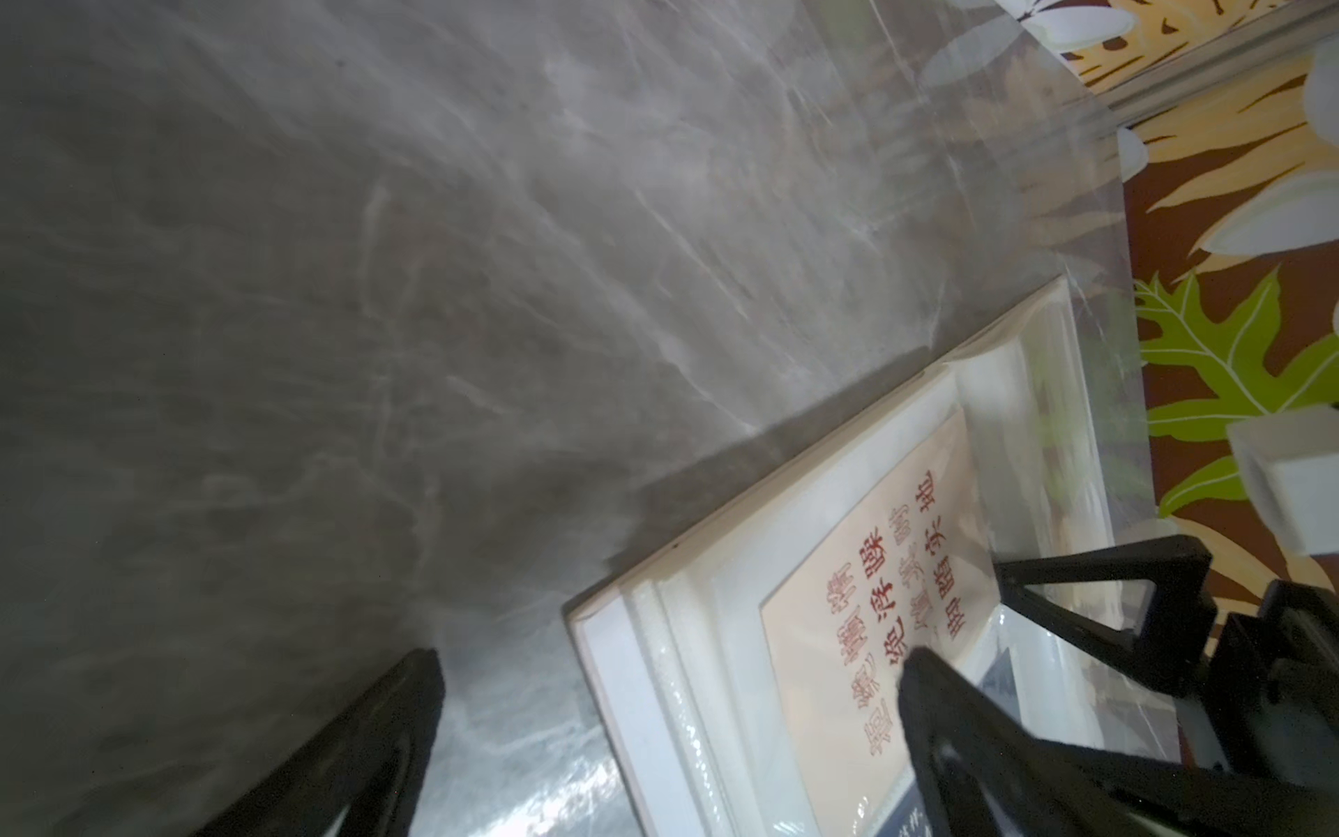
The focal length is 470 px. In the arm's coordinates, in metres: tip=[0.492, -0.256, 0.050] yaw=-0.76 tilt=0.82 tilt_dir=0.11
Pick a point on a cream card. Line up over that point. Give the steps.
Cream card: at (890, 588)
Spot straight below the gripper: (599, 638)
Gap right in the image ≈ 0.119 m
Gap up in the image ≈ -0.002 m
Image right, in the arm's axes = (cos(yaw), sin(yaw)) = (cos(-0.76), sin(-0.76)) = (0.725, -0.689)
Image up, in the arm's axes = (-sin(yaw), cos(yaw)) = (0.689, 0.725)
Move = gap right × image right + gap up × image up = 0.119 × (0.725, -0.689) + (-0.002) × (0.689, 0.725) = (0.085, -0.083) m
Goal = tip + move = (0.492, -0.256) + (0.085, -0.083) = (0.577, -0.339) m
Length of the move = √(0.085² + (-0.083)²) = 0.119 m
Lined up to begin with (within 0.02 m)? 0.119 ≥ 0.02, so no
